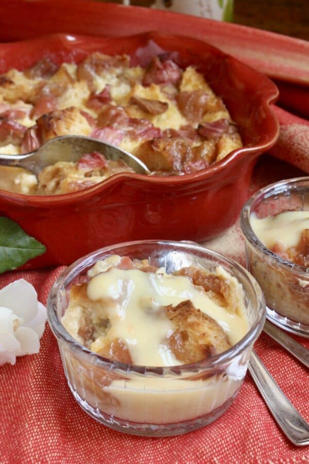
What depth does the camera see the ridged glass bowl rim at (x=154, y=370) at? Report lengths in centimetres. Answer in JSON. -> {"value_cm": 41.9}
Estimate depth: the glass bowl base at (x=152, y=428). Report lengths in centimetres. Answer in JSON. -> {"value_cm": 44.3}
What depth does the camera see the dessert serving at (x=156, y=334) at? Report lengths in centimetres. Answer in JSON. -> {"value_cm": 44.5}
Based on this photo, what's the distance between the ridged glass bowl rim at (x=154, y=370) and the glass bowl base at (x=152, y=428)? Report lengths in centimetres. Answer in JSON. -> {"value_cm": 3.9}
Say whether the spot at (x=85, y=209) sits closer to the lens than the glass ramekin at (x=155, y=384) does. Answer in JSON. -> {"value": false}
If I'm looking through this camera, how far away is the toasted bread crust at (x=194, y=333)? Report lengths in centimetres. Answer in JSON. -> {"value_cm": 44.2}
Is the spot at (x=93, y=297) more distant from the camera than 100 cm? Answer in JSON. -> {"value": false}
